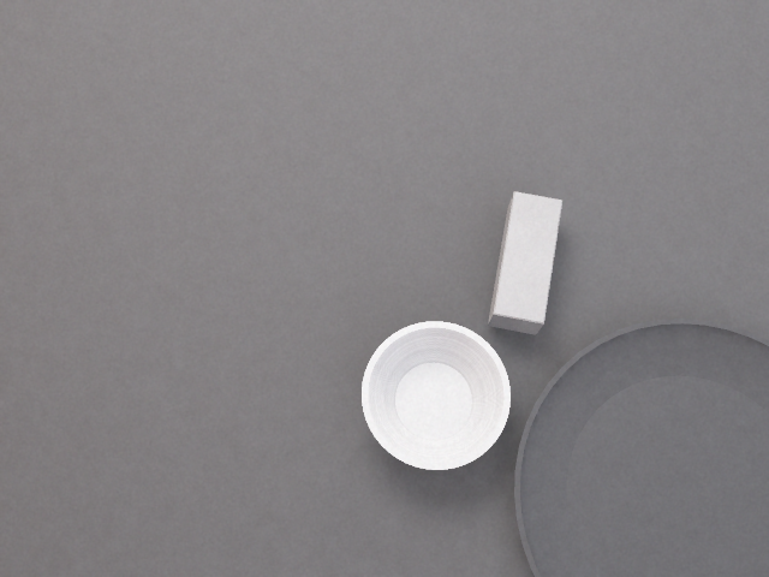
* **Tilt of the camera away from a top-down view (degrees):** 16
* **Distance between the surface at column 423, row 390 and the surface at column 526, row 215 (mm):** 117
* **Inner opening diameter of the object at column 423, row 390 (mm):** 73
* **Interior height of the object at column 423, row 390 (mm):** 25
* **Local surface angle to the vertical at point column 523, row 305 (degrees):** 90
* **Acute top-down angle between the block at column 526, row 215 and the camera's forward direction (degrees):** 14
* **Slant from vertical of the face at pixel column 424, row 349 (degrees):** 30
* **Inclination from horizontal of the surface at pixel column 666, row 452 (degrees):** 0
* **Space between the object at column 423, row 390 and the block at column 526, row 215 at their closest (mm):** 16
